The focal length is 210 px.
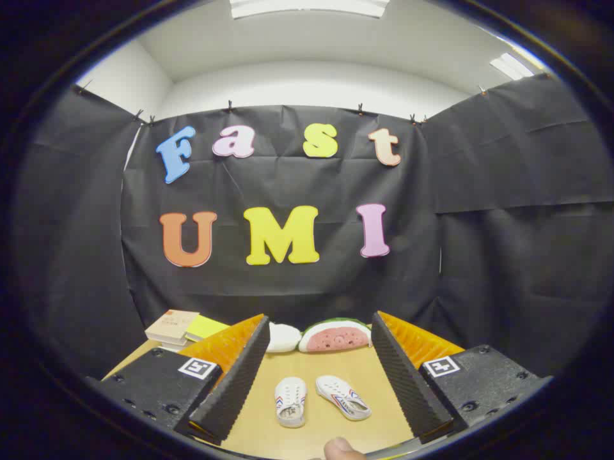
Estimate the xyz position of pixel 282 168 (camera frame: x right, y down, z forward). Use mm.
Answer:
(-126, -350, 987)

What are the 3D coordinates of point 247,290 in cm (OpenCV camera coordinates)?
(-28.9, 32.7, 91.6)

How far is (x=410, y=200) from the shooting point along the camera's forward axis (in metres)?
1.022

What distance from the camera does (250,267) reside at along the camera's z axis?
93.3 centimetres

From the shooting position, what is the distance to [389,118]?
104.5 centimetres

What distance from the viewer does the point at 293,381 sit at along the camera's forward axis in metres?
0.448

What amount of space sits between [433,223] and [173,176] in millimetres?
1469

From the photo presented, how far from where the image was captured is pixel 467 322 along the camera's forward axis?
2.239 feet

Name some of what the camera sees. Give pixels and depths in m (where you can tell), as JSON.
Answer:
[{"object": "person", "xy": [341, 449]}, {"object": "tan table", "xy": [315, 367], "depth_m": 0.552}, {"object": "watermelon-slice toy", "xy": [334, 335], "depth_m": 0.658}]

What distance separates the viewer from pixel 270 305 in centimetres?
92.2

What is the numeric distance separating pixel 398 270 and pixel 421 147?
86.8cm

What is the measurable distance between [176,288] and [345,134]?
1.313m

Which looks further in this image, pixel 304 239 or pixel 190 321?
pixel 304 239

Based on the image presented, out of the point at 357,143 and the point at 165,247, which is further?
the point at 357,143

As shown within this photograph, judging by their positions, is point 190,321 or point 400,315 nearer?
point 190,321

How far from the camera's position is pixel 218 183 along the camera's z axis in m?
0.948

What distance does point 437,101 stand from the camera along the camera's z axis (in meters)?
1.000

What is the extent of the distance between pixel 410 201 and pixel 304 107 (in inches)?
34.53
